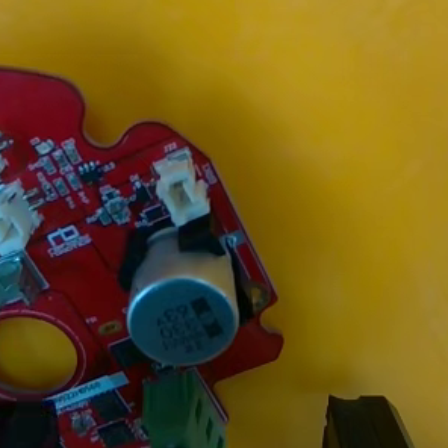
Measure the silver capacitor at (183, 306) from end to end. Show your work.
True span ≈ 1.7 cm
Edge pixels: (160, 362), (207, 253)
Apparent span = √((207 − 160)² + (362 − 253)²) = 119 px
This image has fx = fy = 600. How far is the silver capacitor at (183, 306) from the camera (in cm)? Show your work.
Depth = focal length × true span ÷ apparent span = 600 × 1.7 ÷ 119 = 8.6 cm
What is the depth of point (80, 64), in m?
0.099
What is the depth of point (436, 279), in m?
0.107
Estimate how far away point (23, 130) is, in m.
0.090
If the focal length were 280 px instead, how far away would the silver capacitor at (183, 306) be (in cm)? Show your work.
Depth = focal length × true span ÷ apparent span = 280 × 1.7 ÷ 119 = 4.0 cm
